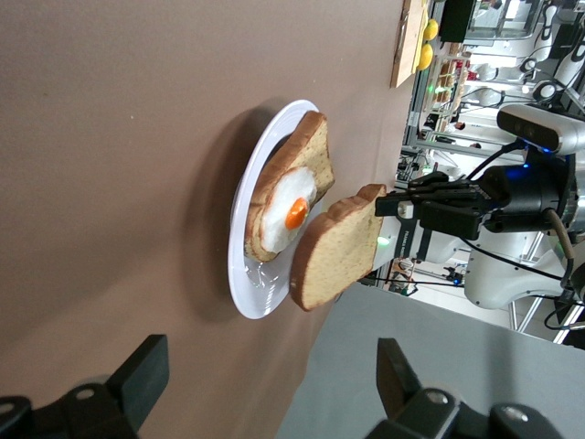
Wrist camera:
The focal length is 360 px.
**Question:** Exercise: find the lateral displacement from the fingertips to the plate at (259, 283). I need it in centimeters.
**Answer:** 2.7 cm to the left

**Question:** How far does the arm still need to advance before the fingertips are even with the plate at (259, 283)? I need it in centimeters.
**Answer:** 19.5 cm

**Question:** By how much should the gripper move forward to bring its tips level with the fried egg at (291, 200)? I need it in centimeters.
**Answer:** 18.2 cm

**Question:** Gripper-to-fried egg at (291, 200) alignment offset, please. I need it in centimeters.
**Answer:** 0.6 cm to the right; 6.8 cm up

